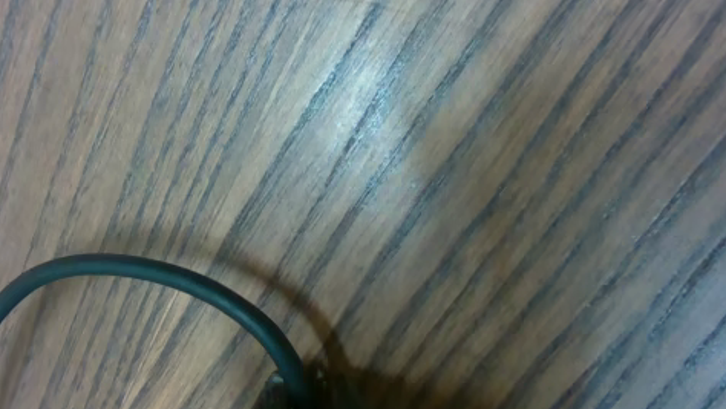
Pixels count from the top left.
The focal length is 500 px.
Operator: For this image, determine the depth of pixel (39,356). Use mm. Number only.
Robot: 111
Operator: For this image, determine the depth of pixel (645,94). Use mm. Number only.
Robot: 80
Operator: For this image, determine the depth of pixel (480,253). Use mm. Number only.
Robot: 88
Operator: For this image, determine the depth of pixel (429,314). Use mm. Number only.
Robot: 91
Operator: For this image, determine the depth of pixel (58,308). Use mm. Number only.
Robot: 108
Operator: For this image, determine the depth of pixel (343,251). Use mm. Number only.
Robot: 93
